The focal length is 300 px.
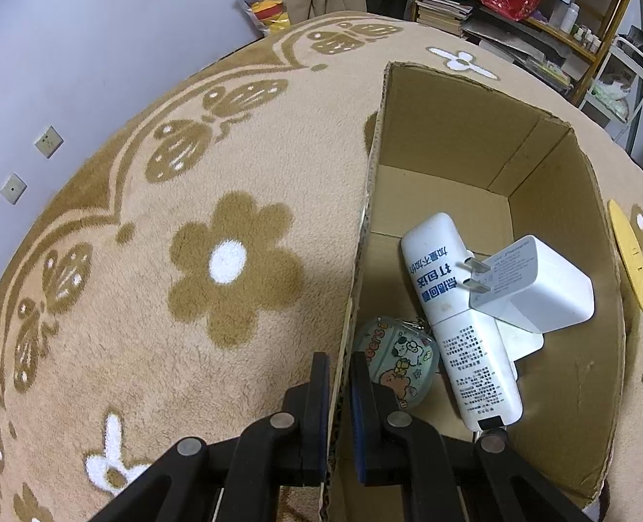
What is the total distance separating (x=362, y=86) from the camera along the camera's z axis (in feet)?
1.01

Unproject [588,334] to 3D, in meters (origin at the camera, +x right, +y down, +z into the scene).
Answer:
(0.153, 0.039, 0.118)

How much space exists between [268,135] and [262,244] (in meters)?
0.12

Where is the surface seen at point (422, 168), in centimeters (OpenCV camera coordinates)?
(8.6, -8.2, 24.3)

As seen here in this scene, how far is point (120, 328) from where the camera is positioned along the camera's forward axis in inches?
8.13

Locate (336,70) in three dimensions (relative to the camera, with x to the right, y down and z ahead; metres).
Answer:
(0.015, -0.242, 0.327)

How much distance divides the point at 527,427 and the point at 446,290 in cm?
11.9

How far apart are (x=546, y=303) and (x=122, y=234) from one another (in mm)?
334

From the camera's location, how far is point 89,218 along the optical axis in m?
0.26

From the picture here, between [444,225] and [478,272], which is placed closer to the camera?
[478,272]

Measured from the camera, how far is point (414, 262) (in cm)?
18.9

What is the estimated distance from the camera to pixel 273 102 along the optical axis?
30.7cm

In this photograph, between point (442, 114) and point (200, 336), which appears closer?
point (442, 114)

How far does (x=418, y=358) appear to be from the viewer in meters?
0.17

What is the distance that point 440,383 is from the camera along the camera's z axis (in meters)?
0.18

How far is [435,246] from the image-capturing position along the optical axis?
177 mm

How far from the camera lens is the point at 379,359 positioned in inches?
6.63

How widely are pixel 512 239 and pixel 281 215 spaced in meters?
0.20

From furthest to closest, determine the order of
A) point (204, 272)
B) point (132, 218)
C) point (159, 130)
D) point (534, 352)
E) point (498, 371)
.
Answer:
point (159, 130), point (132, 218), point (204, 272), point (534, 352), point (498, 371)

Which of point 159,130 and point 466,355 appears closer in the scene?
point 466,355

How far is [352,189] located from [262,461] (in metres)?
0.22

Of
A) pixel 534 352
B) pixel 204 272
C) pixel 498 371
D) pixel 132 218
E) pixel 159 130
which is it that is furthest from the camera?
pixel 159 130

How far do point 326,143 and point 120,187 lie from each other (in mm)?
231
